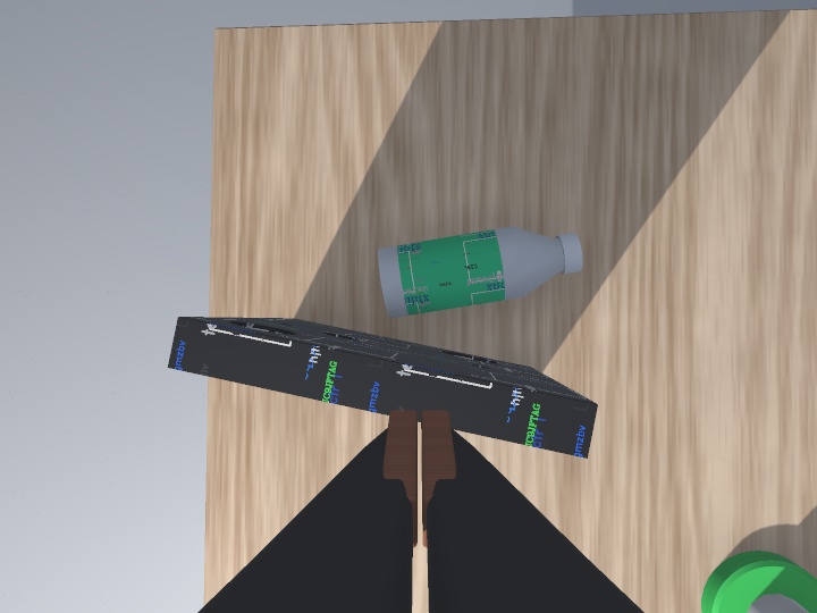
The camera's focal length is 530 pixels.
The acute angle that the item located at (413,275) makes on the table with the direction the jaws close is 9°.
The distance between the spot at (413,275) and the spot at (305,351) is 15.2 centimetres.
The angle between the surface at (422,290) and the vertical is 65°.
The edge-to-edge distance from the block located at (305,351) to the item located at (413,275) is 1.7 centimetres.
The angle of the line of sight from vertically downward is 4°.
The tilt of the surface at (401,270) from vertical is 79°.
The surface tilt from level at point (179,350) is 0°.
